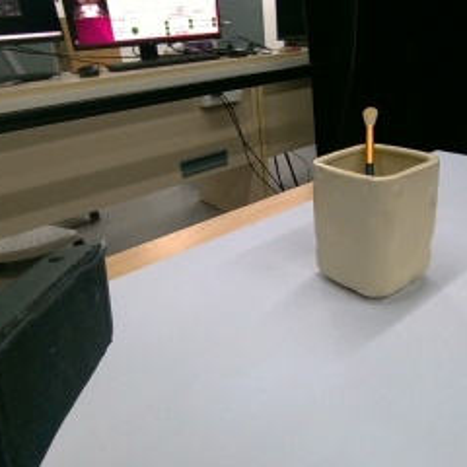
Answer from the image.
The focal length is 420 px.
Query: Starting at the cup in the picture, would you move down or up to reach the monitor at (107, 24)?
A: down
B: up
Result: B
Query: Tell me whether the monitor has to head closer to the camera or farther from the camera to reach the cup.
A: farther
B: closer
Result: B
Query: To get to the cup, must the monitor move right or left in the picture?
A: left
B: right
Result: B
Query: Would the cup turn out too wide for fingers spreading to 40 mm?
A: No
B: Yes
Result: B
